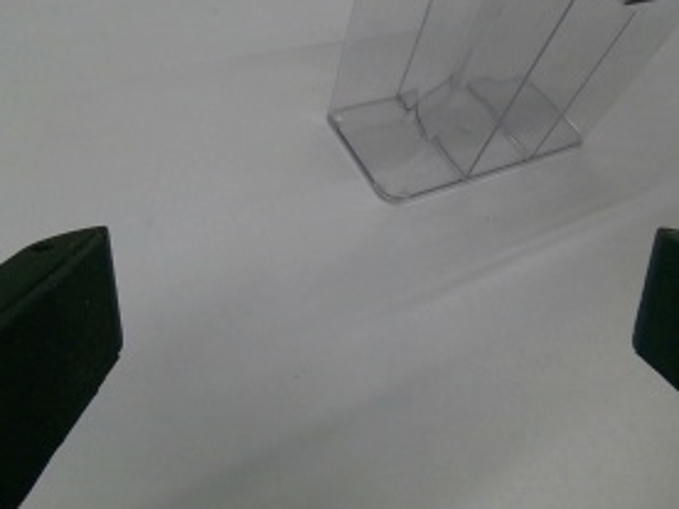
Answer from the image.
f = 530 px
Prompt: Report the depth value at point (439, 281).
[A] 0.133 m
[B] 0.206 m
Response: [B] 0.206 m

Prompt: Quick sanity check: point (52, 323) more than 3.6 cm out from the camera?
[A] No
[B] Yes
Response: [B] Yes

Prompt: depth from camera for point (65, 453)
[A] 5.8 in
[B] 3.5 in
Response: [A] 5.8 in

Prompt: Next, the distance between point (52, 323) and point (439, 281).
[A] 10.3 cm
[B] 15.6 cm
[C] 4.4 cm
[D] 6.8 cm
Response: [B] 15.6 cm

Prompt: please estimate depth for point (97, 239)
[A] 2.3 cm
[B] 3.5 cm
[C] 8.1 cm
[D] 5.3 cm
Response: [C] 8.1 cm

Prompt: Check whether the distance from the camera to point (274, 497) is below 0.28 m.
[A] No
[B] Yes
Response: [B] Yes

